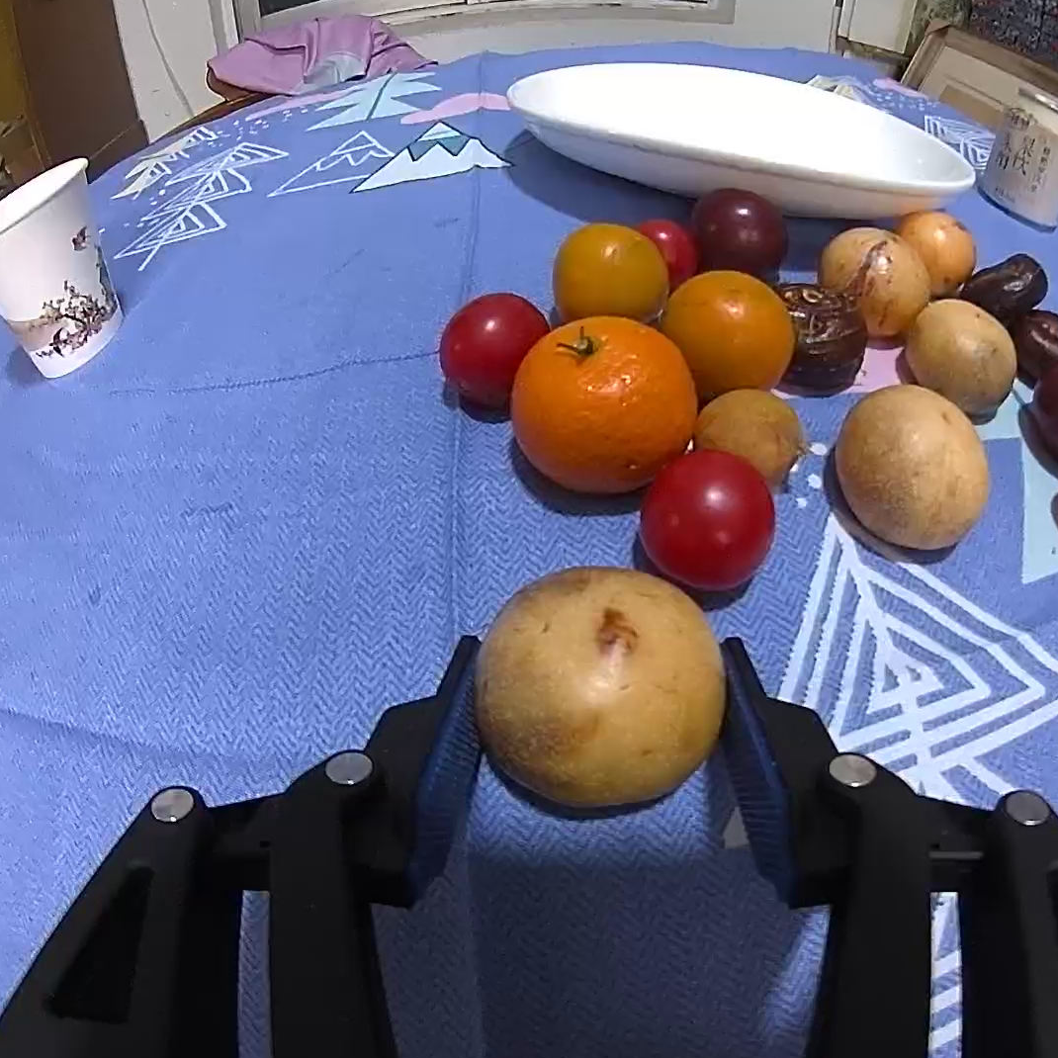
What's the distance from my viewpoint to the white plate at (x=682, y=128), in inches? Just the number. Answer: 12.7
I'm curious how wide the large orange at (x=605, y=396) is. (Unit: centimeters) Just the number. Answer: 4.4
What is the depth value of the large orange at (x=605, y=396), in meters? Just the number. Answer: 0.134
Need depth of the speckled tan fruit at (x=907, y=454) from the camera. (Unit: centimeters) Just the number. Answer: 13.3
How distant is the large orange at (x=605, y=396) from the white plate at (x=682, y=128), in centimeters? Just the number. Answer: 28.6
